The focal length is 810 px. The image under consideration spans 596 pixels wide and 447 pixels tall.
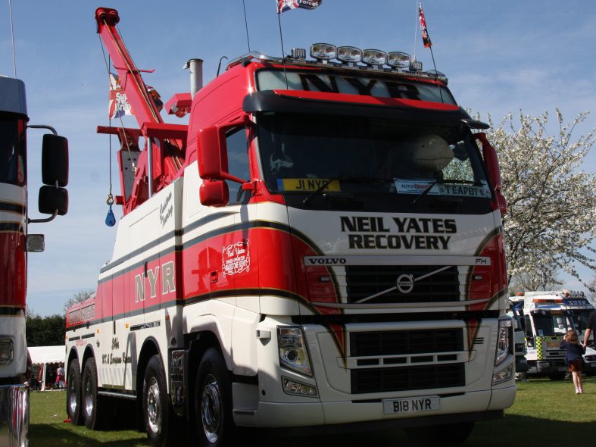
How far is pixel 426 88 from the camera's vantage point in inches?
351

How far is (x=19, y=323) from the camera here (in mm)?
6420

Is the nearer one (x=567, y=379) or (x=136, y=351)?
(x=136, y=351)

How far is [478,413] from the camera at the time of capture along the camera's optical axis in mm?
8078

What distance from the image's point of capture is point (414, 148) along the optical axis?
8300 mm

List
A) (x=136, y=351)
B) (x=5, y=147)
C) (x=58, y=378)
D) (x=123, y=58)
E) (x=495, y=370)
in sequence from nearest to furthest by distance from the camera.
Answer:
(x=5, y=147) < (x=495, y=370) < (x=136, y=351) < (x=123, y=58) < (x=58, y=378)

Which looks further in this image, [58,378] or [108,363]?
[58,378]

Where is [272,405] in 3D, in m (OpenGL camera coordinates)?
(-0.23, -1.64, -7.31)

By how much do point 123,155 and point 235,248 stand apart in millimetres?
6479

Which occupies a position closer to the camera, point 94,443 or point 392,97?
point 392,97

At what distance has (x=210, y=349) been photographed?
8423mm

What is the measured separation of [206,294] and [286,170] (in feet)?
5.86

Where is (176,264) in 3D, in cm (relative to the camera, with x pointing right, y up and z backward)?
(-142, -48, -954)

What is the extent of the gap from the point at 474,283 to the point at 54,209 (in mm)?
4086

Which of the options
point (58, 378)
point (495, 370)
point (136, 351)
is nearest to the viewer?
point (495, 370)

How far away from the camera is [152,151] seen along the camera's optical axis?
11.7 metres

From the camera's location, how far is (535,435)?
9645 millimetres

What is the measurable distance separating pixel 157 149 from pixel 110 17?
255 inches

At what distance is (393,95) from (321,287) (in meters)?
2.37

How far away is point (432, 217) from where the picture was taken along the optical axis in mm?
7998

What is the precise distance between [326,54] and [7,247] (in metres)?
3.94

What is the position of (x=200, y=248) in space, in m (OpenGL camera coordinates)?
(-1.06, -0.27, -8.86)

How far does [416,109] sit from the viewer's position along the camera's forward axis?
27.4 feet
